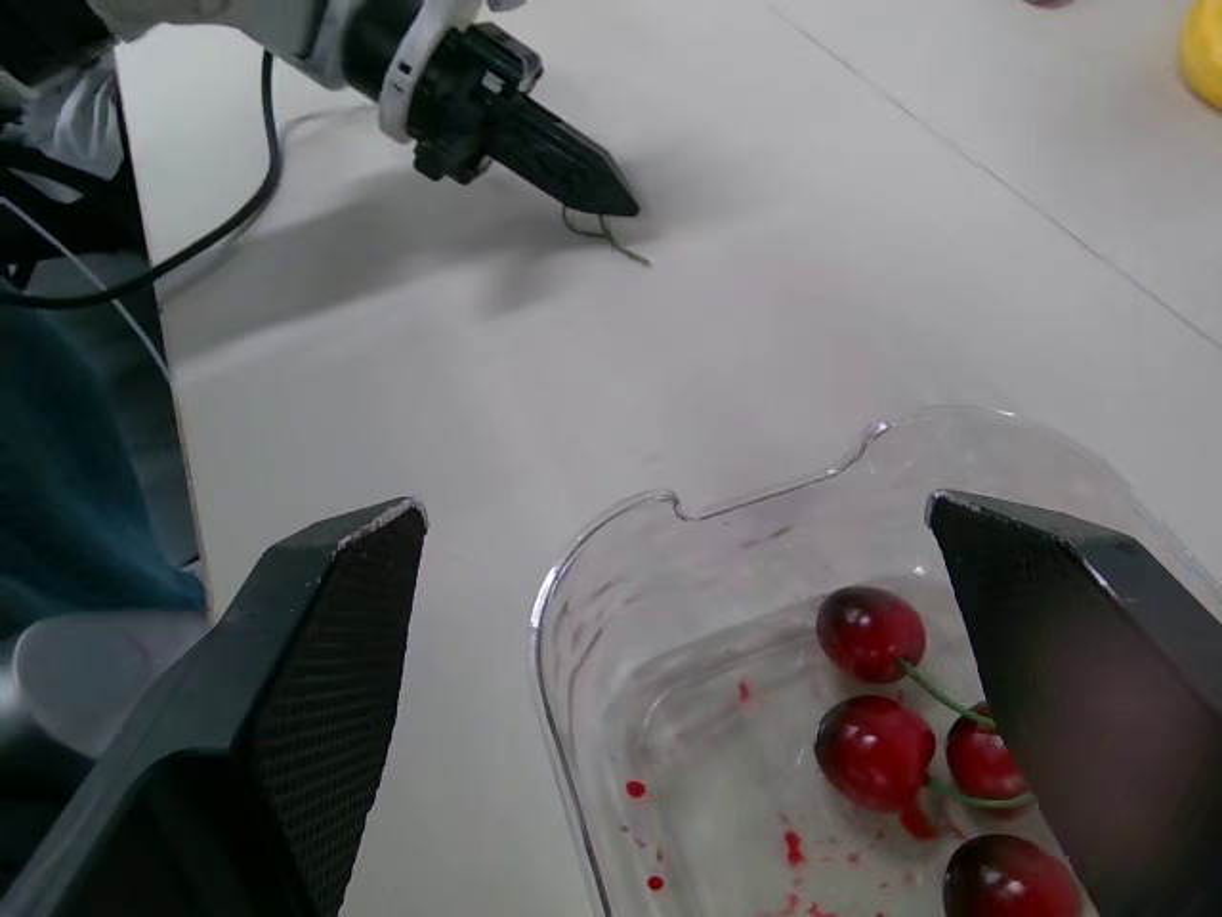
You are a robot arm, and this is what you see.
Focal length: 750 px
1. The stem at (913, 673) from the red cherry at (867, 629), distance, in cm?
1.8 centimeters
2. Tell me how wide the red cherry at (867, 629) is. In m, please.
0.031 meters
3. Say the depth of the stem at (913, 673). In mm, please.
211 millimeters
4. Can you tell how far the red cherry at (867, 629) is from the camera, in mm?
212 millimeters
